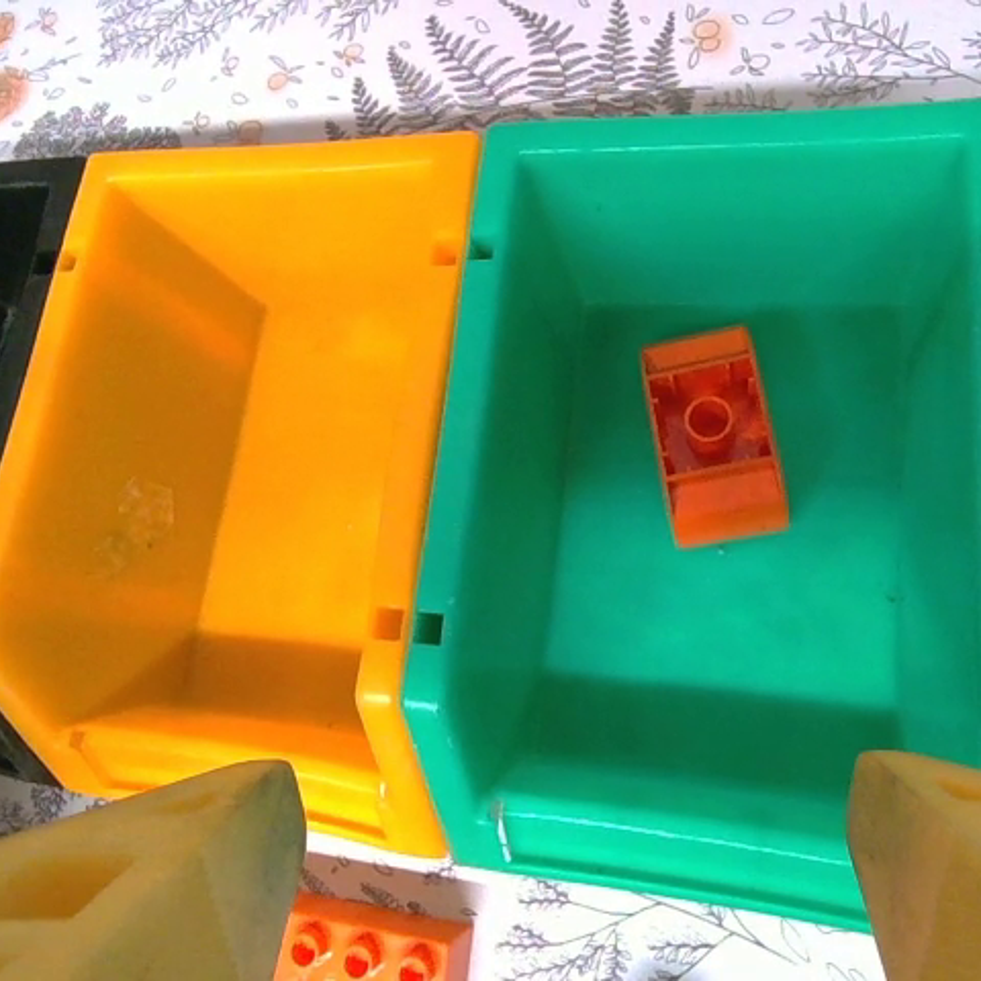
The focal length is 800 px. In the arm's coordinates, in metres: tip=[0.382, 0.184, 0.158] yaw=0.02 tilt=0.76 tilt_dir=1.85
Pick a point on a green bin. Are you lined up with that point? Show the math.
Green bin: pixel (949, 511)
Spot straight below the gripper: (692, 754)
Error right in the image: about 0.064 m
Error up in the image: about 0.051 m
Image right, in the arm's axes = (cos(yaw), sin(yaw)) = (cos(0.02), sin(0.02)) = (1.000, 0.020)
Image up, in the arm's axes = (-sin(yaw), cos(yaw)) = (-0.020, 1.000)
Move = error right * image right + error up * image up = 0.064 * (1.000, 0.020) + 0.051 * (-0.020, 1.000) = (0.063, 0.052) m
New position = tip + move = (0.382, 0.184) + (0.063, 0.052) = (0.445, 0.236) m
Distance to move = sqrt(0.063^2 + 0.052^2) = 0.082 m
Lined up (within 0.02 m)? 0.082 >= 0.02, so no
